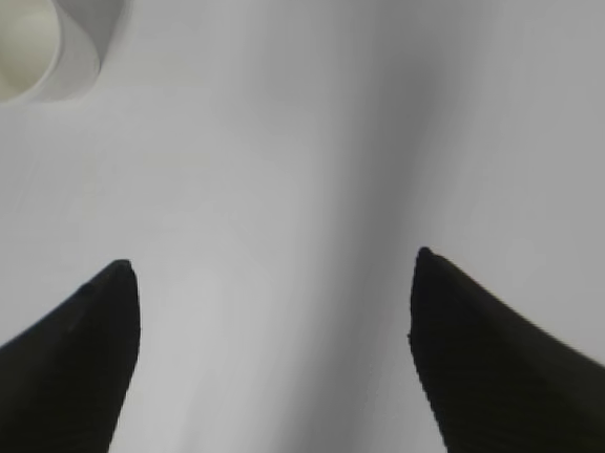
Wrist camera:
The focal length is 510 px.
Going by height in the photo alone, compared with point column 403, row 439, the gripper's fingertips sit higher.
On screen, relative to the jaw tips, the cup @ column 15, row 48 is higher.
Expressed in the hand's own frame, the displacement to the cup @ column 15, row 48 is 16.0 cm left, 1.5 cm up and 24.2 cm forward.
